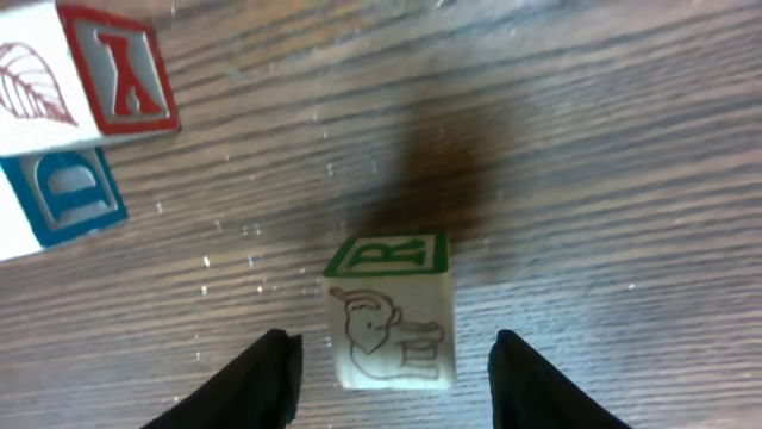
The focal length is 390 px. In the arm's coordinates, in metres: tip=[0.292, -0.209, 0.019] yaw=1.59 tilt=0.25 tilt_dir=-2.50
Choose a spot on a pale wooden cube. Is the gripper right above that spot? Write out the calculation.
Pale wooden cube: pixel (62, 203)
Where the gripper would land: (378, 352)
Gap right in the picture: about -0.089 m
Gap up in the picture: about 0.033 m
Picture right, in the arm's axes = (cos(yaw), sin(yaw)) = (cos(1.59), sin(1.59)) = (-0.019, 1.000)
Picture up, in the arm's axes = (-sin(yaw), cos(yaw)) = (-1.000, -0.019)
Move = gap right * picture right + gap up * picture up = -0.089 * (-0.019, 1.000) + 0.033 * (-1.000, -0.019) = (-0.031, -0.090) m
New position = tip + move = (0.292, -0.209) + (-0.031, -0.090) = (0.261, -0.299) m
Distance to move = sqrt((-0.031)^2 + (-0.090)^2) = 0.095 m
Lined up (within 0.02 m)? 0.095 >= 0.02, so no
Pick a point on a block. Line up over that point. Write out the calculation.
Block: pixel (387, 275)
Where the gripper would land: (378, 352)
Gap right in the picture: about 0.003 m
Gap up in the picture: about 0.022 m
Picture right, in the arm's axes = (cos(yaw), sin(yaw)) = (cos(1.59), sin(1.59)) = (-0.019, 1.000)
Picture up, in the arm's axes = (-sin(yaw), cos(yaw)) = (-1.000, -0.019)
Move = gap right * picture right + gap up * picture up = 0.003 * (-0.019, 1.000) + 0.022 * (-1.000, -0.019) = (-0.022, 0.003) m
New position = tip + move = (0.292, -0.209) + (-0.022, 0.003) = (0.270, -0.206) m
Distance to move = sqrt((-0.022)^2 + 0.003^2) = 0.022 m
Lined up before moving (within 0.02 m)? 0.022 >= 0.02, so no
